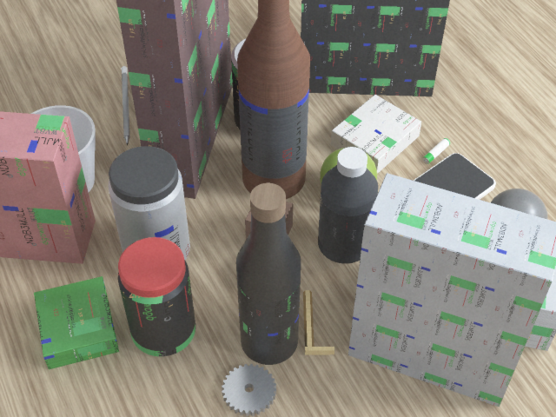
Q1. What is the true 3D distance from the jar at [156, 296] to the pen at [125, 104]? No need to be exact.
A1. 385 millimetres

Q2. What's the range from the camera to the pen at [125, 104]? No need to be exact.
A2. 1135 millimetres

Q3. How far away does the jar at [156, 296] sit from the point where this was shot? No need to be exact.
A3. 827 millimetres

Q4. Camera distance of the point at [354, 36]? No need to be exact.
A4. 1083 millimetres

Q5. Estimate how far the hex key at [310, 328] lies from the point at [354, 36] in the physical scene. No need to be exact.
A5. 376 millimetres

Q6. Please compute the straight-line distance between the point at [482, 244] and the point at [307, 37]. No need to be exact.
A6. 450 millimetres

